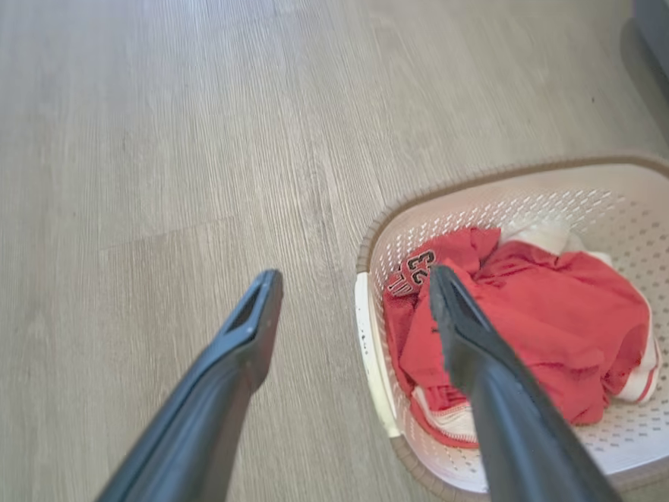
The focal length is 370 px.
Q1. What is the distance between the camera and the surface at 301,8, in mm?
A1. Maybe 582 millimetres.

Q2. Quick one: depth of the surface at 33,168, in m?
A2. It's 0.568 metres away.

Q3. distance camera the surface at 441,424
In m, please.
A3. About 0.342 metres.

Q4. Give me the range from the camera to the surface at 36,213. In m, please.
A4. Roughly 0.545 metres from the viewpoint.

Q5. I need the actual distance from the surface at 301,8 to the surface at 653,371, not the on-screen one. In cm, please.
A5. roughly 67.0 centimetres

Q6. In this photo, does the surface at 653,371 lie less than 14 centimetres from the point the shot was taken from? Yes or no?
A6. no

